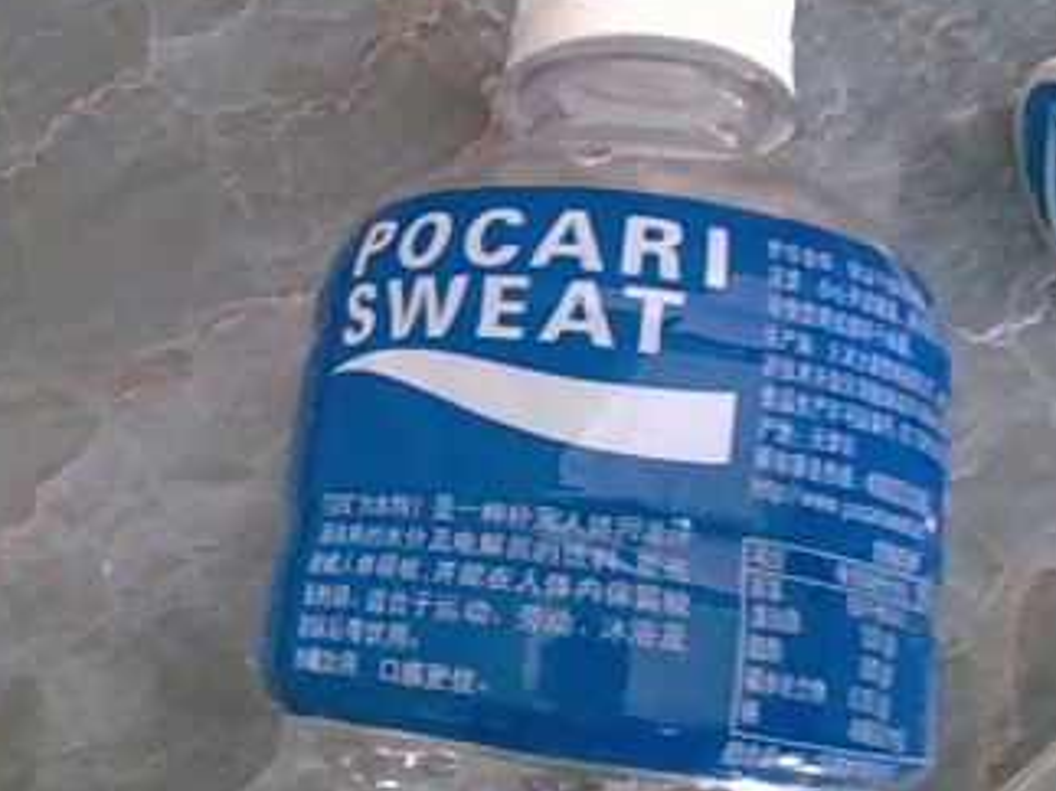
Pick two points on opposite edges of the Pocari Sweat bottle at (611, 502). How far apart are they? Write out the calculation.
Real size ≈ 5.7 cm
Edges: (286, 479), (942, 526)
Size in the image = √((942 − 286)² + (526 − 479)²) = 658 px
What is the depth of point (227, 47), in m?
0.170
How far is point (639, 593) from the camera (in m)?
0.096
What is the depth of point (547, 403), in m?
0.101
